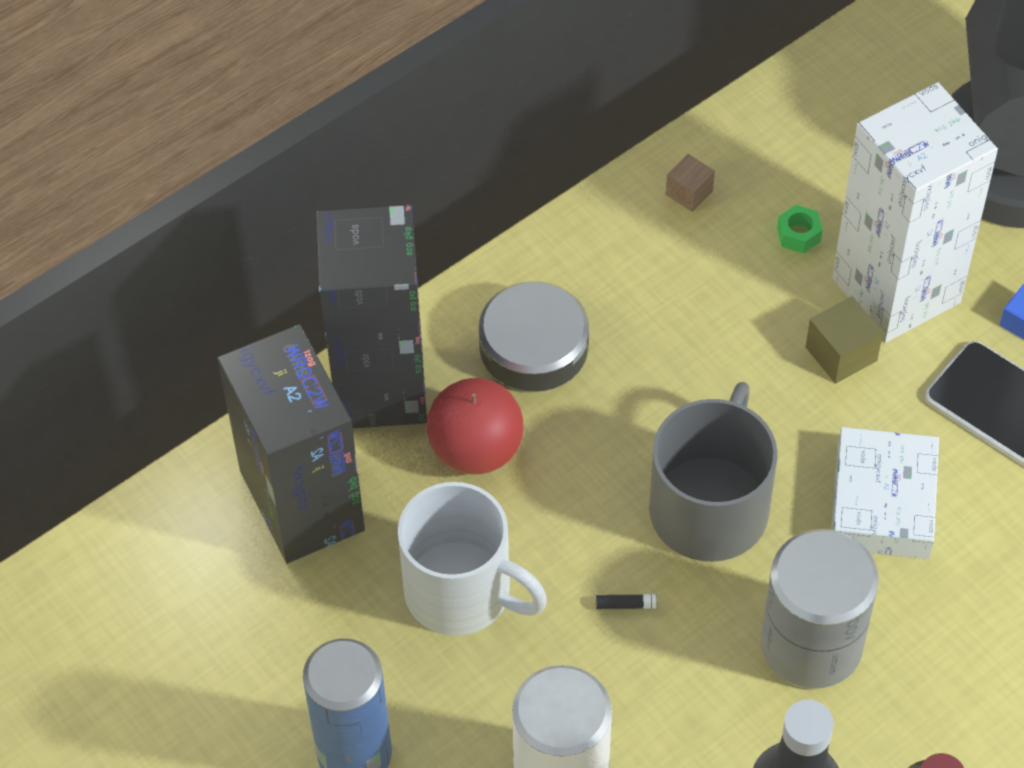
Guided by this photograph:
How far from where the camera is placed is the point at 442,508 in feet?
6.123

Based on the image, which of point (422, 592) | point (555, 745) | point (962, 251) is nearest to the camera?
point (555, 745)

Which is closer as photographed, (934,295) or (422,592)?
(422,592)

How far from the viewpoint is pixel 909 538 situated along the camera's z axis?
6.174 feet

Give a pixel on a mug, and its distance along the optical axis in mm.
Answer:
[460,545], 1911 mm

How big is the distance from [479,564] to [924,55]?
608 mm

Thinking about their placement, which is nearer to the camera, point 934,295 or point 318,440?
point 318,440

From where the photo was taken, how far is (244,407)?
179.5 centimetres

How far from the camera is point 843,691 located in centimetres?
184.8

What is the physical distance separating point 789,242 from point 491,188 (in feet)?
0.936

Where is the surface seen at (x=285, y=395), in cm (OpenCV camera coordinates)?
(-15.8, 0.8, 180.0)

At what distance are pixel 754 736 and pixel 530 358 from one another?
33.9 centimetres

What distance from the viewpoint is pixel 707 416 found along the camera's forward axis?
189.8 cm

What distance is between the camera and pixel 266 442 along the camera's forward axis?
1779mm

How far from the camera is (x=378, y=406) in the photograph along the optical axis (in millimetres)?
1946

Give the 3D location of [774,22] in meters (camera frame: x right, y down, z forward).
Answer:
(0.236, -0.326, 2.323)

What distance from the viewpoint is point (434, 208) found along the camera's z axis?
2156 mm

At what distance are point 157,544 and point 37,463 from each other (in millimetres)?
163
